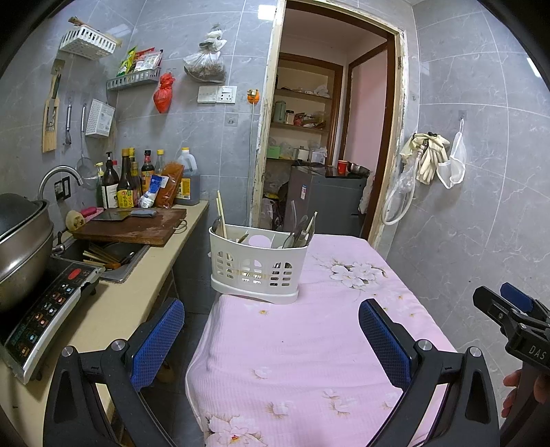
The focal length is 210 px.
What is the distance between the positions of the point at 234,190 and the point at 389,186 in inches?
32.32

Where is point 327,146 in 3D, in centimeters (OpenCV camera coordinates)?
(58.7, -98.8, 204.5)

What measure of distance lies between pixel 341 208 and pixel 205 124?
3.456ft

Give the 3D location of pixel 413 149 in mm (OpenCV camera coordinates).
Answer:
(709, -451, 818)

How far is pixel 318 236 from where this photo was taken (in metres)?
0.707

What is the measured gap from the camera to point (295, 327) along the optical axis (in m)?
0.354

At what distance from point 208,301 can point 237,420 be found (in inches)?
42.82

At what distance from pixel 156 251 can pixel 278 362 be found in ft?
1.348

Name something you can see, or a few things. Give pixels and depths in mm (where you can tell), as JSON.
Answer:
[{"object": "beige counter", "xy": [138, 292], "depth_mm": 356}, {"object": "dark wooden chopping board", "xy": [131, 229], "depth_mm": 537}, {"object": "sink", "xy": [107, 258], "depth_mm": 470}, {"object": "white slotted utensil caddy", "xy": [258, 268], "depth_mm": 376}, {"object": "pink flowered cloth", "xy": [309, 344], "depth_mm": 320}, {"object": "induction hob", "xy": [45, 320]}]

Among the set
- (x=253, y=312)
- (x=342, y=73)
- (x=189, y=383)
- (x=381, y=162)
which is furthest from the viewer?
(x=342, y=73)

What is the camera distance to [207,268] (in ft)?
3.630

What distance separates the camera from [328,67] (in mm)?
1634

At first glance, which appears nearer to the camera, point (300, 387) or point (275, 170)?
point (300, 387)

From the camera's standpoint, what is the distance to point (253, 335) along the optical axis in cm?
32.9

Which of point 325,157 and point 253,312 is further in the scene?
point 325,157

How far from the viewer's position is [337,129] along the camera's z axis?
76.03 inches

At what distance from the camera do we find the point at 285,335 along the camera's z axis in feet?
1.101

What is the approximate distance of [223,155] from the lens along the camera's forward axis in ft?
2.874
